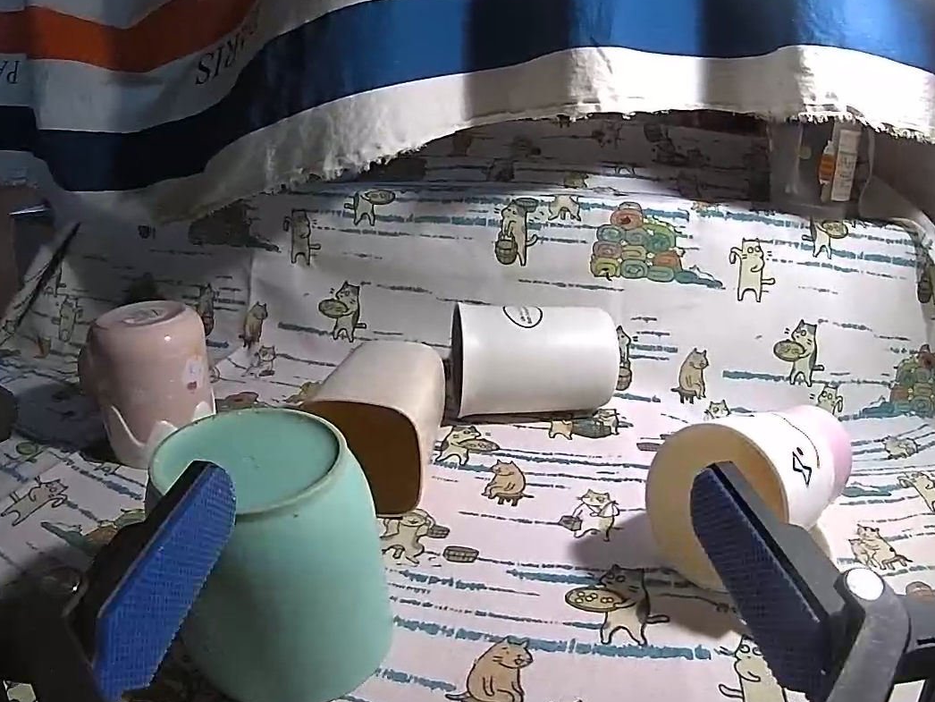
Moving the green mug over to the white cup located at (x=517, y=358) requires a horizontal shift in the frame to the right.
Moving the beige cup located at (x=144, y=366) over to the white cup located at (x=517, y=358) requires a horizontal shift in the frame to the right.
The side of the image the cat-print cloth located at (x=561, y=701) must move toward to reach the beige cup located at (x=144, y=366) is the left.
toward the cat-print cloth located at (x=561, y=701), the camera-relative depth direction for the white cup located at (x=517, y=358): closer
For the cat-print cloth located at (x=561, y=701) versus the beige cup located at (x=144, y=366) in the camera frame, the vertical direction is down.
the depth move for the beige cup located at (x=144, y=366) to reach the green mug, relative to the camera, is closer
The way the green mug must go, vertically in the frame, to land at the beige cup located at (x=144, y=366) is up.
In this shot, the vertical image direction of the green mug with respect to the white cup located at (x=517, y=358) is down.
